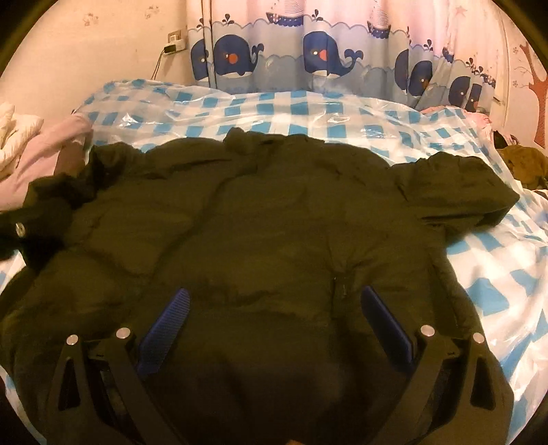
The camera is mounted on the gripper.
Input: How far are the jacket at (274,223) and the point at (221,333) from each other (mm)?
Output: 116 mm
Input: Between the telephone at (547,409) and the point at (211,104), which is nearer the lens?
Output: not visible
